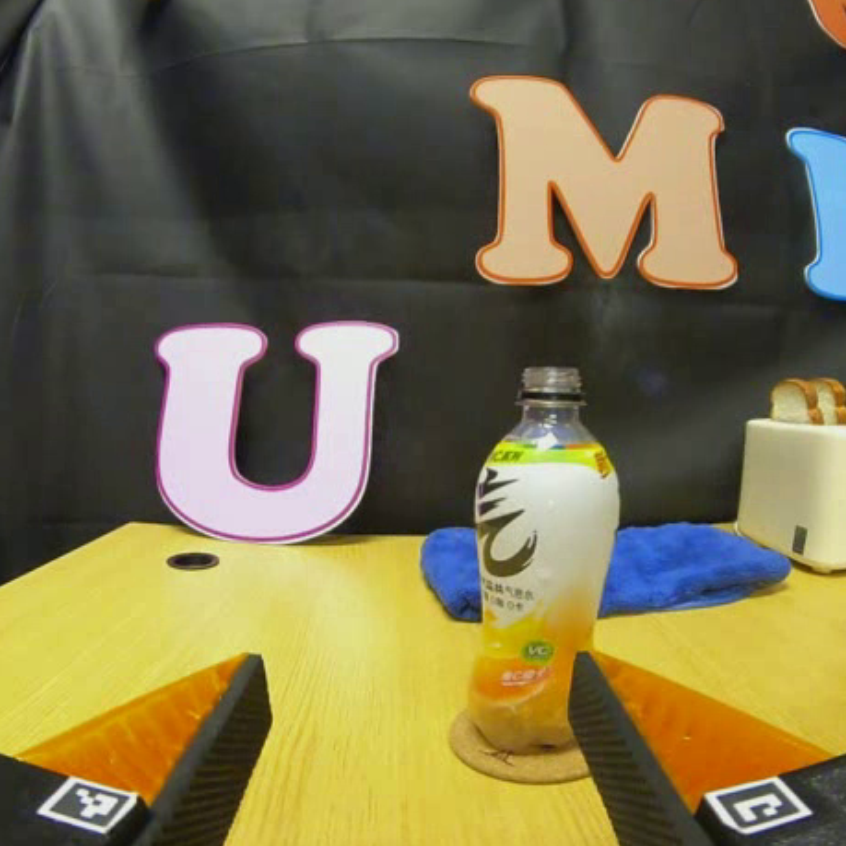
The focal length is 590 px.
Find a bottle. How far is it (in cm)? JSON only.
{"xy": [544, 485], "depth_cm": 22.3}
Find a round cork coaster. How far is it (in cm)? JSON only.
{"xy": [528, 767], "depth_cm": 23.0}
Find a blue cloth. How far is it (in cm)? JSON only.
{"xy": [684, 564], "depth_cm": 46.4}
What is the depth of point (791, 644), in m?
0.330
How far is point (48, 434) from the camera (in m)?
0.641
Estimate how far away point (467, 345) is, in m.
0.683
